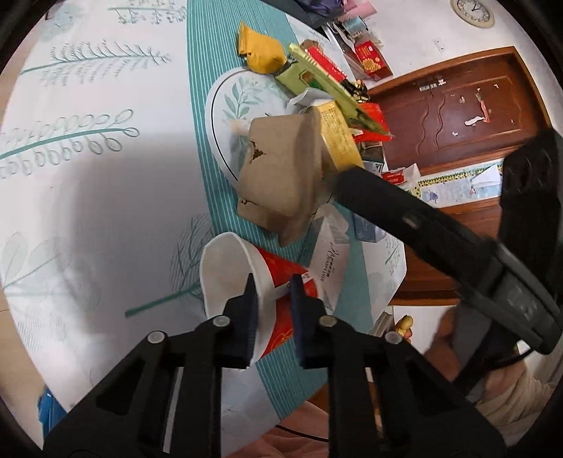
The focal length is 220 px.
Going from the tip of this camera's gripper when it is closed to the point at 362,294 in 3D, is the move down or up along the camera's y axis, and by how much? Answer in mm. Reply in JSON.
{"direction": "down", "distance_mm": 70}

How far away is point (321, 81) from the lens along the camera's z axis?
0.195 m

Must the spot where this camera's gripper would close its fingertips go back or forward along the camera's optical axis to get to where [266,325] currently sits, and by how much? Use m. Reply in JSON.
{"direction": "back", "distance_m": 0.033}

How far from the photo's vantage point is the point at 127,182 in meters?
0.109

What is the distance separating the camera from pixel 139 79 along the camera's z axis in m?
0.115

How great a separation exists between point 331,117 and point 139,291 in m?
0.223

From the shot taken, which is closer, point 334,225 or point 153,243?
point 153,243

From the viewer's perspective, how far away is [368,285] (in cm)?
30.0

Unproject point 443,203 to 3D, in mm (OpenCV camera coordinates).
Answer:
(1698, -185, 1717)

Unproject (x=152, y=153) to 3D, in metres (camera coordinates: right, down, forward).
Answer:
(-0.083, -0.046, 0.122)

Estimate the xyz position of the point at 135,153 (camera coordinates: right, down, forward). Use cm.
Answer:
(-9.2, -4.5, 11.4)

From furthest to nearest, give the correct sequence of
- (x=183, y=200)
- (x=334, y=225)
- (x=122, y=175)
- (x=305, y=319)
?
1. (x=334, y=225)
2. (x=183, y=200)
3. (x=122, y=175)
4. (x=305, y=319)

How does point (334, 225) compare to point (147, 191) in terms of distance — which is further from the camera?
point (334, 225)

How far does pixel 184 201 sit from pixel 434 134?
2458 millimetres

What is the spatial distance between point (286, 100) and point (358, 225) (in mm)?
195

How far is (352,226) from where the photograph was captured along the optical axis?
291 mm

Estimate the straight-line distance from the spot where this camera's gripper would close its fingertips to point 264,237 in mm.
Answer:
53

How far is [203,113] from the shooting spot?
15.2 centimetres

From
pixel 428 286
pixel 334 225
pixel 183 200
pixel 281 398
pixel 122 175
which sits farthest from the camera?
pixel 428 286

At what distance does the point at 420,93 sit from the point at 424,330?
285.6 cm

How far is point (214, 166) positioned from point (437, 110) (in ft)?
8.148

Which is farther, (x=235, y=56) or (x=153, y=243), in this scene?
(x=235, y=56)

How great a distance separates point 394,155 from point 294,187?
2435 millimetres

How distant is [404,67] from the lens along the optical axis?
1.584 meters

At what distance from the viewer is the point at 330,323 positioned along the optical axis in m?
0.072

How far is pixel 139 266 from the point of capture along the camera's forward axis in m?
0.108

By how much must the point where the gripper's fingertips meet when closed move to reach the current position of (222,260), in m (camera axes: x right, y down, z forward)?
(-0.036, -0.009, 0.008)
